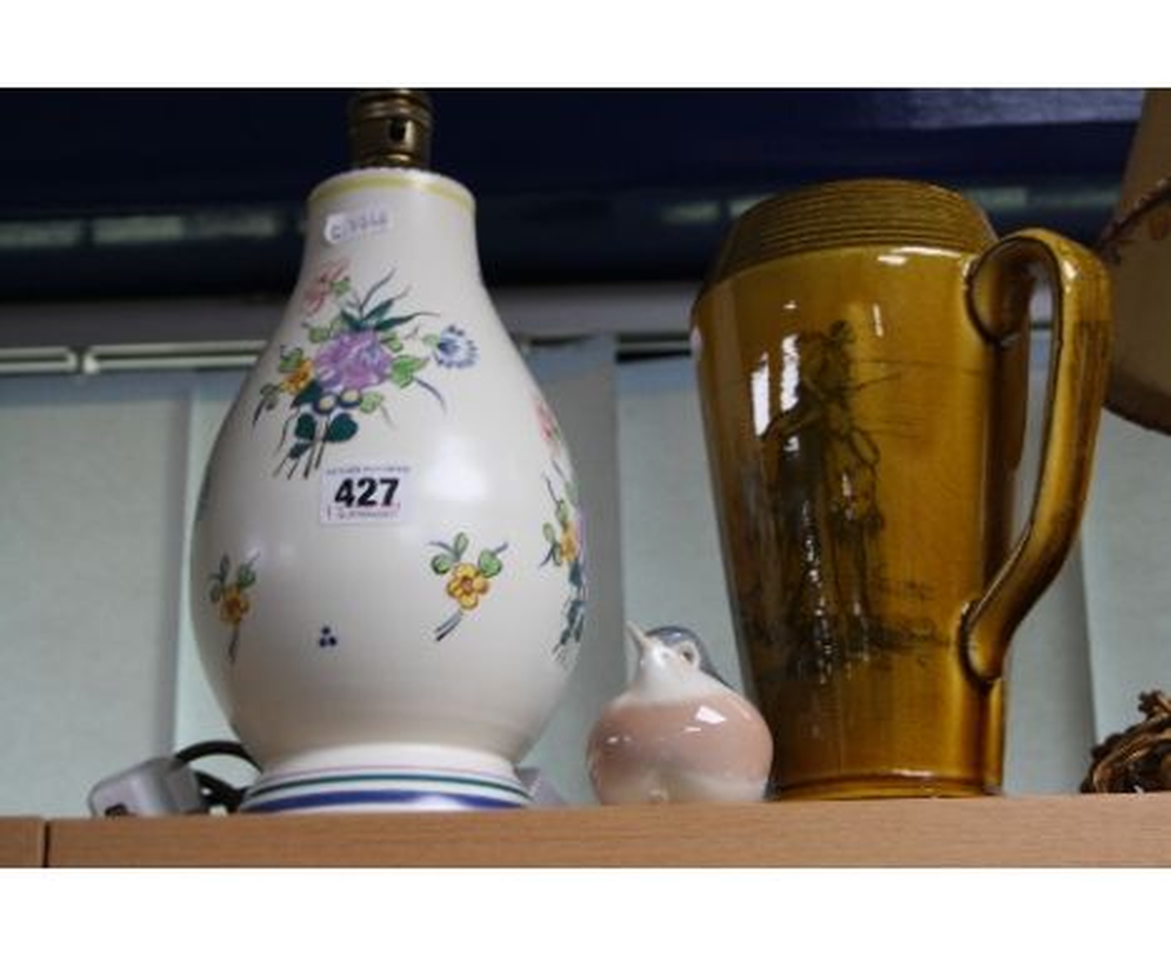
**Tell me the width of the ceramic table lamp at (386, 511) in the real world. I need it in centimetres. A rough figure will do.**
~15 cm

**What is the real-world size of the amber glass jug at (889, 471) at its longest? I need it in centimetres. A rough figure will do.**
~25 cm

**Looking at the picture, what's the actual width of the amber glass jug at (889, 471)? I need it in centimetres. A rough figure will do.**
~15 cm

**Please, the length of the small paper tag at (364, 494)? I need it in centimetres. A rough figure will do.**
~3 cm

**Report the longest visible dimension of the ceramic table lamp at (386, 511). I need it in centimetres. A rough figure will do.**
~28 cm

